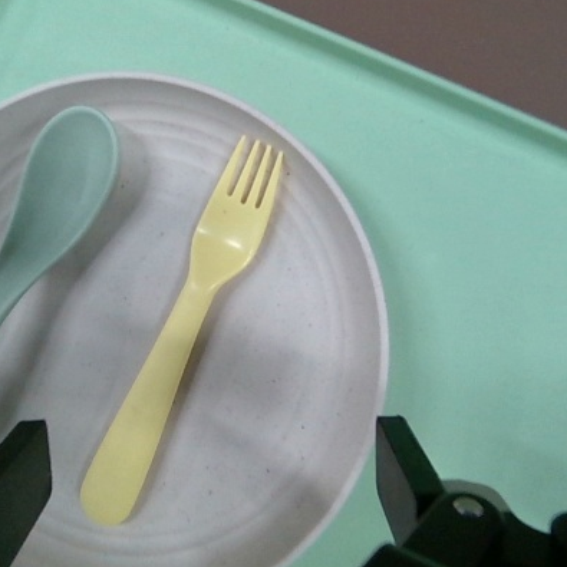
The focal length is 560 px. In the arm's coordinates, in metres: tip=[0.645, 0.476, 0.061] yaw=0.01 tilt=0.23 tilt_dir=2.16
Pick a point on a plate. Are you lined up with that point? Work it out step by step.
Plate: pixel (267, 441)
Spot straight below the gripper: (239, 390)
Offset right in the image ≈ 0.012 m
Offset up in the image ≈ -0.019 m
Image right, in the arm's axes = (cos(yaw), sin(yaw)) = (cos(0.01), sin(0.01)) = (1.000, 0.010)
Image up, in the arm's axes = (-sin(yaw), cos(yaw)) = (-0.010, 1.000)
Move = offset right × image right + offset up × image up = 0.012 × (1.000, 0.010) + (-0.019) × (-0.010, 1.000) = (0.012, -0.019) m
New position = tip + move = (0.645, 0.476) + (0.012, -0.019) = (0.657, 0.457) m
Distance to move = √(0.012² + (-0.019)²) = 0.022 m
Lined up (within 0.02 m)? 0.022 ≥ 0.02, so no
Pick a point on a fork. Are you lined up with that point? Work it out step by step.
Fork: pixel (236, 217)
Spot straight below the gripper: (239, 390)
Offset right in the image ≈ 0.001 m
Offset up in the image ≈ 0.067 m
Image right, in the arm's axes = (cos(yaw), sin(yaw)) = (cos(0.01), sin(0.01)) = (1.000, 0.010)
Image up, in the arm's axes = (-sin(yaw), cos(yaw)) = (-0.010, 1.000)
Move = offset right × image right + offset up × image up = 0.001 × (1.000, 0.010) + 0.067 × (-0.010, 1.000) = (0.000, 0.067) m
New position = tip + move = (0.645, 0.476) + (0.000, 0.067) = (0.645, 0.543) m
Distance to move = √(0.000² + 0.067²) = 0.067 m
Lined up (within 0.02 m)? 0.067 ≥ 0.02, so no
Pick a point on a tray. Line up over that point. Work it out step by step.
Tray: pixel (541, 257)
Spot straight below the gripper: (239, 390)
Offset right in the image ≈ 0.118 m
Offset up in the image ≈ 0.050 m
Image right, in the arm's axes = (cos(yaw), sin(yaw)) = (cos(0.01), sin(0.01)) = (1.000, 0.010)
Image up, in the arm's axes = (-sin(yaw), cos(yaw)) = (-0.010, 1.000)
Move = offset right × image right + offset up × image up = 0.118 × (1.000, 0.010) + 0.050 × (-0.010, 1.000) = (0.117, 0.051) m
New position = tip + move = (0.645, 0.476) + (0.117, 0.051) = (0.762, 0.527) m
Distance to move = √(0.117² + 0.051²) = 0.128 m
Lined up to begin with (within 0.02 m)? 0.128 ≥ 0.02, so no
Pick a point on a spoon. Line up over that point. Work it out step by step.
Spoon: pixel (72, 164)
Spot straight below the gripper: (239, 390)
Offset right in the image ≈ -0.062 m
Offset up in the image ≈ 0.089 m
Image right, in the arm's axes = (cos(yaw), sin(yaw)) = (cos(0.01), sin(0.01)) = (1.000, 0.010)
Image up, in the arm's axes = (-sin(yaw), cos(yaw)) = (-0.010, 1.000)
Move = offset right × image right + offset up × image up = -0.062 × (1.000, 0.010) + 0.089 × (-0.010, 1.000) = (-0.063, 0.088) m
New position = tip + move = (0.645, 0.476) + (-0.063, 0.088) = (0.582, 0.564) m
Distance to move = √((-0.063)² + 0.088²) = 0.108 m
Lined up to begin with (within 0.02 m)? 0.108 ≥ 0.02, so no
